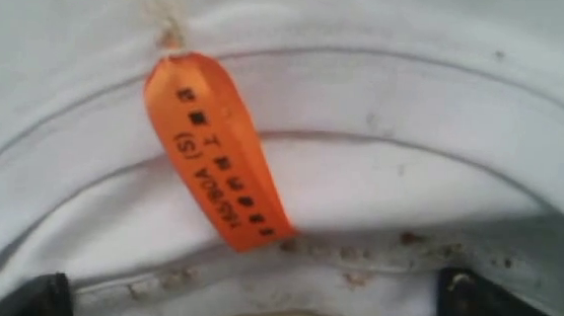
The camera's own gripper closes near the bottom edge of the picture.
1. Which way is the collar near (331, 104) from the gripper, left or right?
Right.
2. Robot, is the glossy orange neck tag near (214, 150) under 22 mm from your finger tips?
No.
